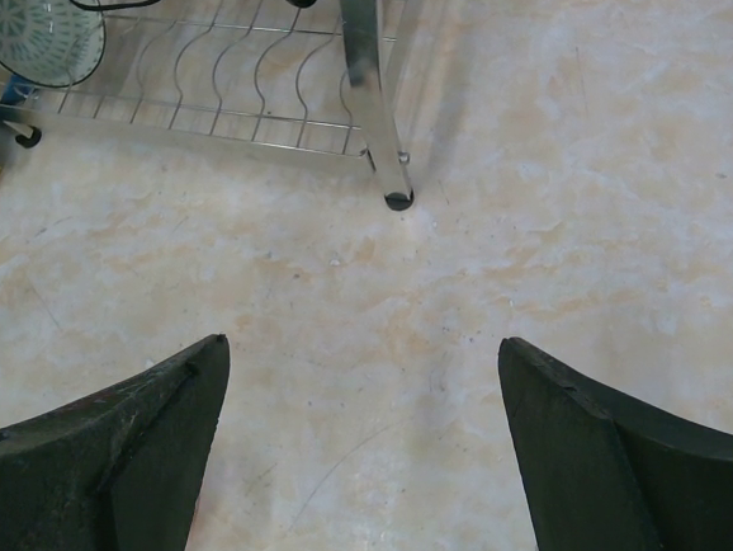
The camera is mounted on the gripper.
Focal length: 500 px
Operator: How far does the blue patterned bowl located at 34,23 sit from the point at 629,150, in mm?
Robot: approx 506mm
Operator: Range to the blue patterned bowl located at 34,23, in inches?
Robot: 17.0in or so.
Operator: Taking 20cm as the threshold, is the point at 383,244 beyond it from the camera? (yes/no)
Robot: yes
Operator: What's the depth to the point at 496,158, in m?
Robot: I'd say 0.393m.
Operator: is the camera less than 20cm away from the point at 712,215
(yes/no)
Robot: no
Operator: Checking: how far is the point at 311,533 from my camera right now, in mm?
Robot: Maybe 340mm.
